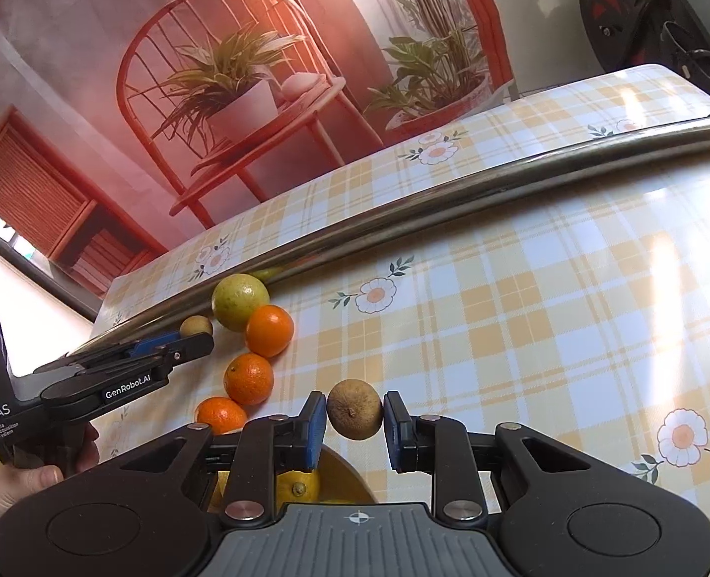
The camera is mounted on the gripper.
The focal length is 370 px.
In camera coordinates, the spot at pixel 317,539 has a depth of 4.8 centimeters.
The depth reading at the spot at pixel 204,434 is 8.4 centimeters.
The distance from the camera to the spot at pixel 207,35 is 52.8 centimeters.
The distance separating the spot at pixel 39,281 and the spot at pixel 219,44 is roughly 107.9 centimeters.
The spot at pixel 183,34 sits 50.5 centimeters from the camera.
